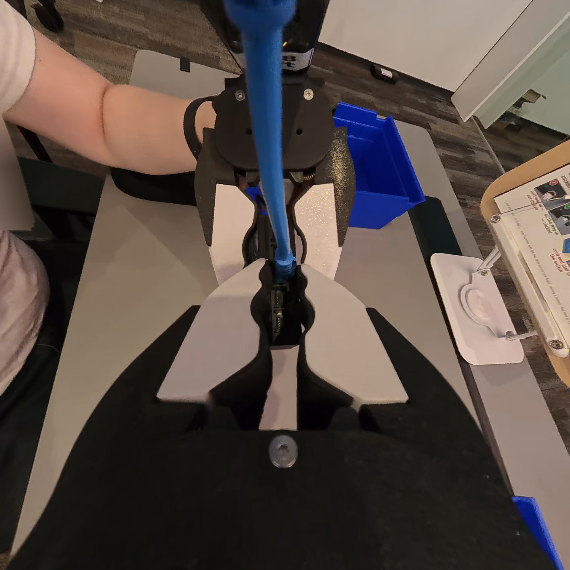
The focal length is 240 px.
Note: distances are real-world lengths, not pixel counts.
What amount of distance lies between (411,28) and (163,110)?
124.16 inches

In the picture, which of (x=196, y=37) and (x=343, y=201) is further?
(x=196, y=37)

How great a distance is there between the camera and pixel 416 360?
73mm

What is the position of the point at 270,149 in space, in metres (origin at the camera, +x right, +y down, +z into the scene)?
(-0.004, -0.035, 0.062)

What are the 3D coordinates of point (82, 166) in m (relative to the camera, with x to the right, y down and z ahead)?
(-0.957, -0.561, 1.128)

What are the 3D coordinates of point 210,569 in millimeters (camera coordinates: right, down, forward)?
(-11, 42, 36)

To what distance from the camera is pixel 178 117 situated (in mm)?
260

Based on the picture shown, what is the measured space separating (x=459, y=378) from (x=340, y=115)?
525 millimetres

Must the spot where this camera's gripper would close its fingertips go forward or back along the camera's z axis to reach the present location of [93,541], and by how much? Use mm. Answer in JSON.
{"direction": "back", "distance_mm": 105}

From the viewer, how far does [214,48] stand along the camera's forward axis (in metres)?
1.797

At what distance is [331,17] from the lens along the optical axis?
208.1 centimetres

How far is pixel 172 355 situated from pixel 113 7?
2712 mm

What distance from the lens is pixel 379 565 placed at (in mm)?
36

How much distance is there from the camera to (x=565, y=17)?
190.2 cm

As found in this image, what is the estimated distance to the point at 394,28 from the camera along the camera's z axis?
2.169 m

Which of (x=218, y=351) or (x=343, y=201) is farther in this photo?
(x=343, y=201)

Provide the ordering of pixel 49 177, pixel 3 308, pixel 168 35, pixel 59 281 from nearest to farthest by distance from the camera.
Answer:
pixel 3 308 → pixel 59 281 → pixel 49 177 → pixel 168 35

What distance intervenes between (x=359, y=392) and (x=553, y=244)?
0.442 m

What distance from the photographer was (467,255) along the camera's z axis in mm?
543

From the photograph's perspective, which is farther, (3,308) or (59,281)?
(59,281)

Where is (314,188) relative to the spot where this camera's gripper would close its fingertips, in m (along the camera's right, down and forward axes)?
(0.019, -0.051, 0.010)

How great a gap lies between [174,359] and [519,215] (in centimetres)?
49.5

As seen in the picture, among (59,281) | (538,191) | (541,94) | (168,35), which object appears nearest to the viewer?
(538,191)

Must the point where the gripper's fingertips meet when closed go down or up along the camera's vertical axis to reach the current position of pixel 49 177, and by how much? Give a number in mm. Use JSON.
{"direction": "up", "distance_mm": 185}

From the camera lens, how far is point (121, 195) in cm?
35.9

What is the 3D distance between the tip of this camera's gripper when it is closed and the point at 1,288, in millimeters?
387

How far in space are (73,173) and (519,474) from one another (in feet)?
3.019
